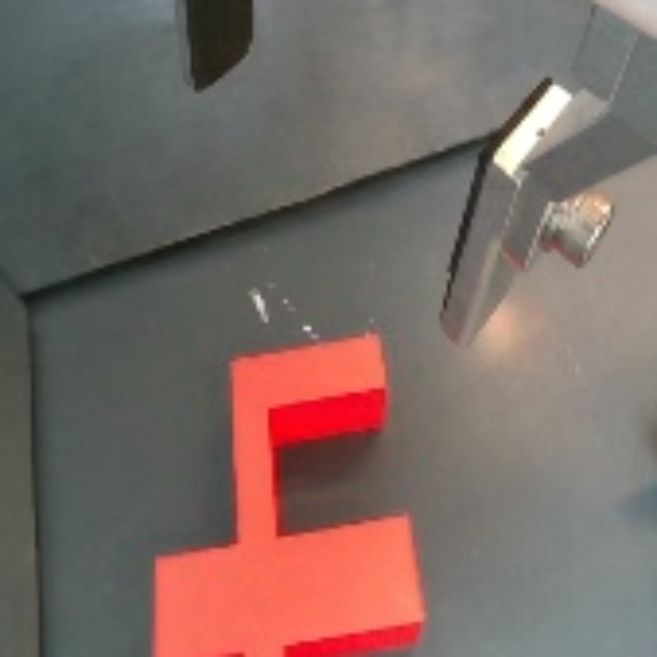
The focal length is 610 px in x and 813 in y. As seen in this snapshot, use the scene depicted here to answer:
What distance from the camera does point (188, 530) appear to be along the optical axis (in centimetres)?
27.3

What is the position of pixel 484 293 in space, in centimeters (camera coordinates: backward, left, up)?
(-13.2, -3.3, 0.6)

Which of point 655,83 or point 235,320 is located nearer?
point 655,83

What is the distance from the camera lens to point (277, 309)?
1.045 ft

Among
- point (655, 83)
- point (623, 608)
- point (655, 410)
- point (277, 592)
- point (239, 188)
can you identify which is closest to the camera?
point (655, 83)

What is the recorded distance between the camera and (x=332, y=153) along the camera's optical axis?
33.6cm

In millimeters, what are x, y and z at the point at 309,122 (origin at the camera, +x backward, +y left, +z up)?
(-331, 11, 85)

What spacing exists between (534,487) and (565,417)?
32 millimetres

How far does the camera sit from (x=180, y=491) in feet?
0.92

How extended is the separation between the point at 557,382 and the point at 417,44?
0.15 m

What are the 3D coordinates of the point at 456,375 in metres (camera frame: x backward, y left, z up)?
(-0.301, -0.062, -0.017)

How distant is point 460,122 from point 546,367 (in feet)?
0.38

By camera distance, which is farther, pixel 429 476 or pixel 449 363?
pixel 449 363

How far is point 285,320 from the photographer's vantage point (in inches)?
12.42

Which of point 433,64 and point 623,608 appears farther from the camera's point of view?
point 433,64

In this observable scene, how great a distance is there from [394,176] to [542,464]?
144mm

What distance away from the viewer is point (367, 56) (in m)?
0.33

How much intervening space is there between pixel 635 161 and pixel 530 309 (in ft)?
0.74

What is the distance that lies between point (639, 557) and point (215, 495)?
182 mm

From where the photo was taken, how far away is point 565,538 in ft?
0.88

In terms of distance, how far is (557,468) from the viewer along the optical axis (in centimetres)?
28.1

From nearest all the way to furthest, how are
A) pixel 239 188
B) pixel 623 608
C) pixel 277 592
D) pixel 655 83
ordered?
pixel 655 83 → pixel 277 592 → pixel 623 608 → pixel 239 188

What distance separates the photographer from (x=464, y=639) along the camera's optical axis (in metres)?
0.25
